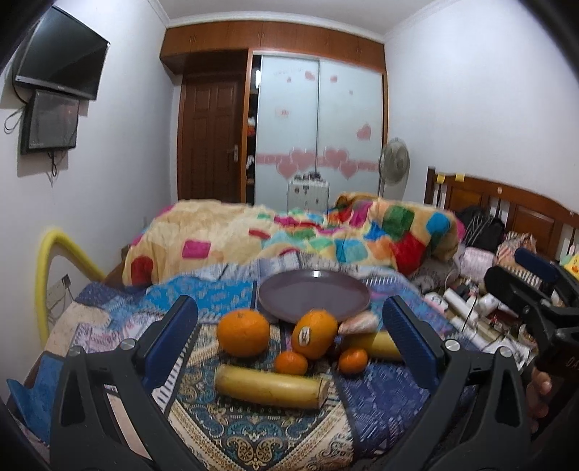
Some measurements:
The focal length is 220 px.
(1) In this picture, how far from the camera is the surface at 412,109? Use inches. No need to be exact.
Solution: The camera is 65 inches from the surface at 412,109.
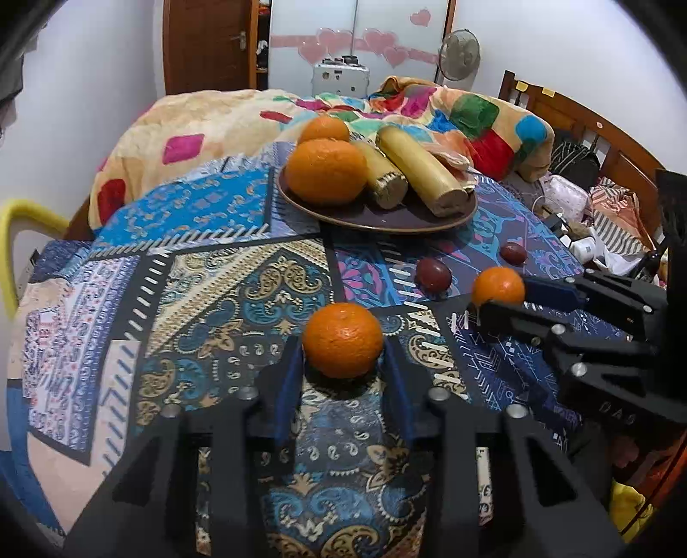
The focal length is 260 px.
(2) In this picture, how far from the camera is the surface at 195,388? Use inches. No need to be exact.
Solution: The camera is 4 inches from the surface at 195,388.
